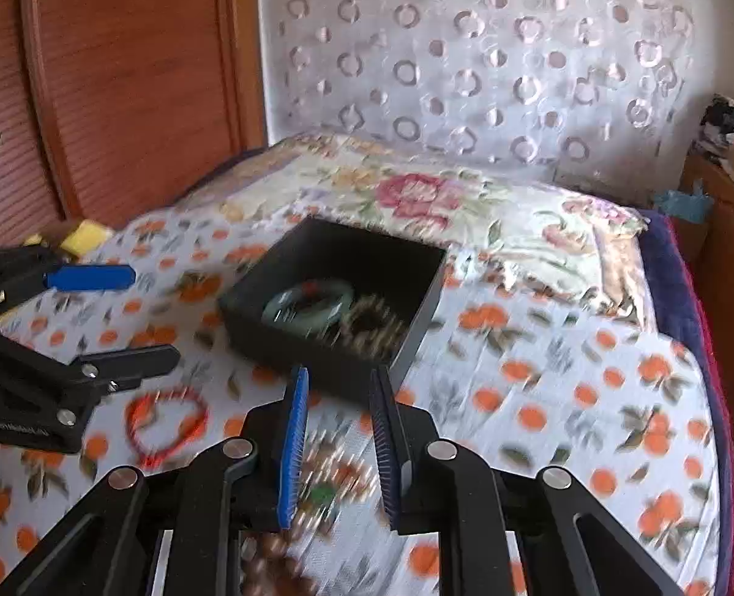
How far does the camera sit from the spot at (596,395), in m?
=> It's 0.242 metres away.
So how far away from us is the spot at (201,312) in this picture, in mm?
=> It's about 306 millimetres away.
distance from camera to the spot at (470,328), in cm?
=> Roughly 29.8 centimetres.
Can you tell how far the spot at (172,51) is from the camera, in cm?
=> It's about 82.4 centimetres away.
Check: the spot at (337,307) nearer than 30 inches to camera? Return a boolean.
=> true
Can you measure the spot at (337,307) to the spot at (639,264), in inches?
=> Around 39.0 inches.
